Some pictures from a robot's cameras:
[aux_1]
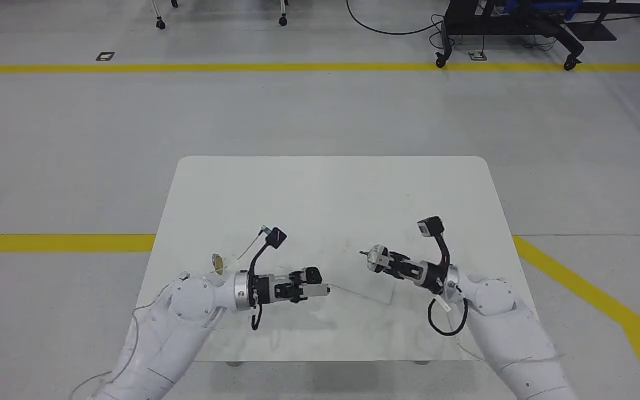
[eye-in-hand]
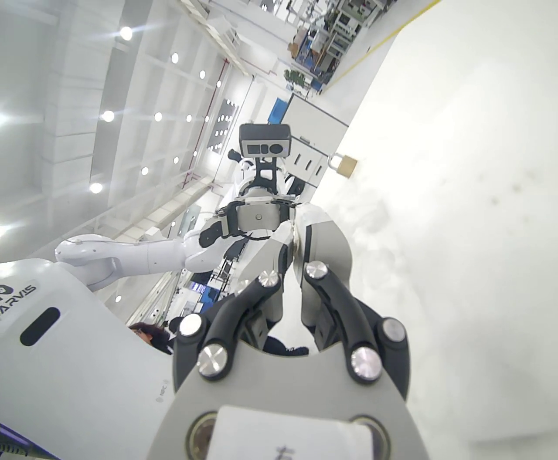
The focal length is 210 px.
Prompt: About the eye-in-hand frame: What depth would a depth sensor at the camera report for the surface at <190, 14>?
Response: 3.69m

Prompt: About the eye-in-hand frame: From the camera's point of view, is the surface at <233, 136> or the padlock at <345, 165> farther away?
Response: The surface at <233, 136>

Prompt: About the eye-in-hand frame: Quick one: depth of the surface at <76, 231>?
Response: 3.56m

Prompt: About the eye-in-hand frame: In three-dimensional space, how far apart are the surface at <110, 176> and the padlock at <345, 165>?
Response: 4.90m

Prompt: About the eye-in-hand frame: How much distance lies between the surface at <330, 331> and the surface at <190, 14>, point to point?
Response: 5.68m

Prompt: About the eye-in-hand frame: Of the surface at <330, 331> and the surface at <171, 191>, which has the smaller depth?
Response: The surface at <330, 331>

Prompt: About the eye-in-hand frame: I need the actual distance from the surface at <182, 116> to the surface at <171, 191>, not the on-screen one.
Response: 2.06m

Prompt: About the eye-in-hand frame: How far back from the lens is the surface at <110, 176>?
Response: 3.80m

